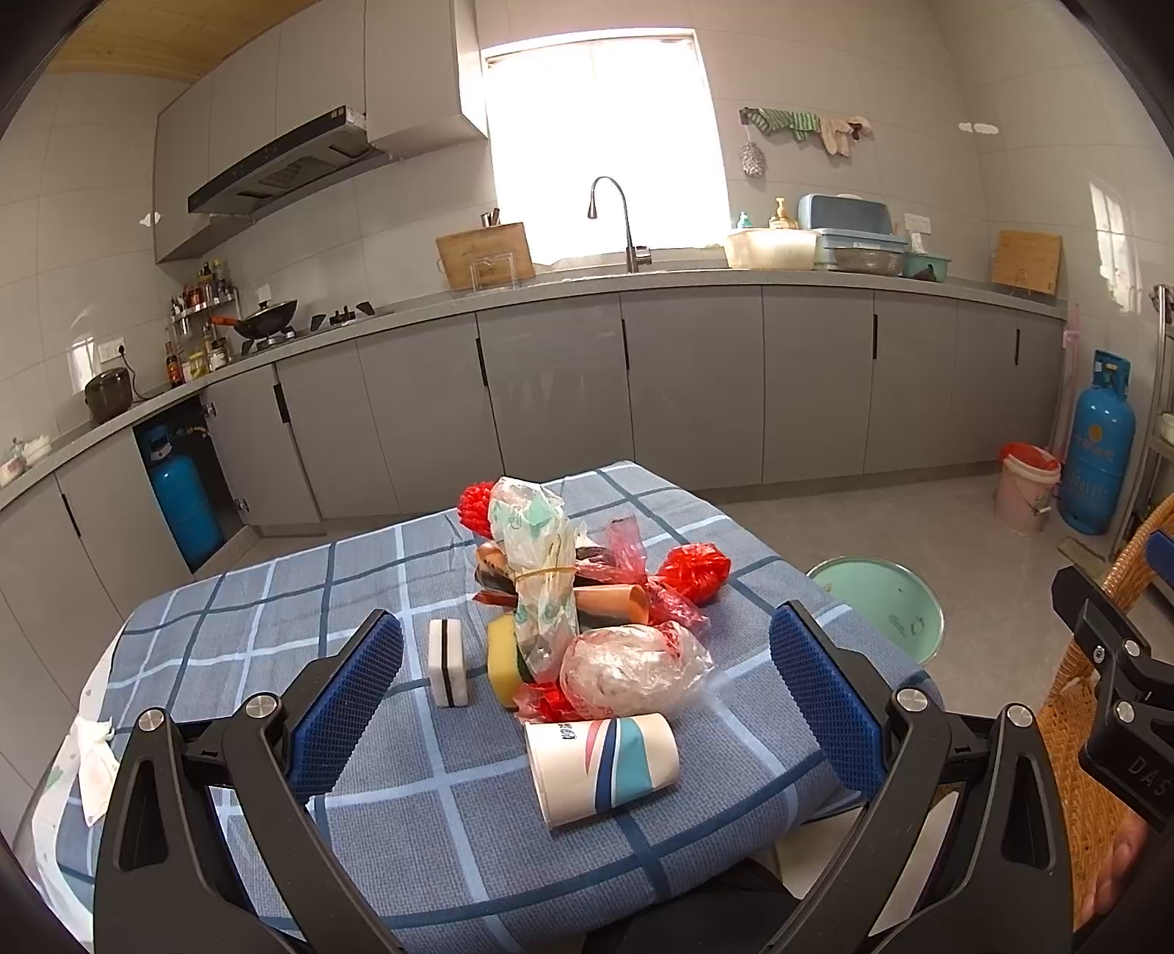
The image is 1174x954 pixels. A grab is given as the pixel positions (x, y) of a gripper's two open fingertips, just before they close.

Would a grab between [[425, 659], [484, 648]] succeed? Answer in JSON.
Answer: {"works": true}

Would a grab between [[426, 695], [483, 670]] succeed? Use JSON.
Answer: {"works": true}

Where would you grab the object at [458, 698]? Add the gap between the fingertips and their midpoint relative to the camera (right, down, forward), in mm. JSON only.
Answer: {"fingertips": [[426, 683], [480, 672]], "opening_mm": 47, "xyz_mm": [-104, 158, 331]}

